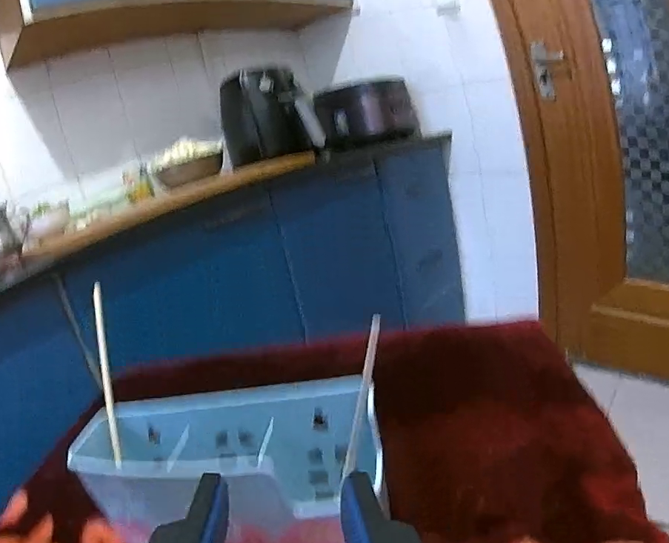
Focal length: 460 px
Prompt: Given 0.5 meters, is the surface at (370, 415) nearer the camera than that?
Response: Yes

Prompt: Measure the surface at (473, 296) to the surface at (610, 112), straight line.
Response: Around 0.83 meters

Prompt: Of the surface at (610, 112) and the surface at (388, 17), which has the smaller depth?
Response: The surface at (610, 112)

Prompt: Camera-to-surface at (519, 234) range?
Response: Around 1.42 meters

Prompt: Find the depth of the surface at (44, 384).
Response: Around 0.61 meters

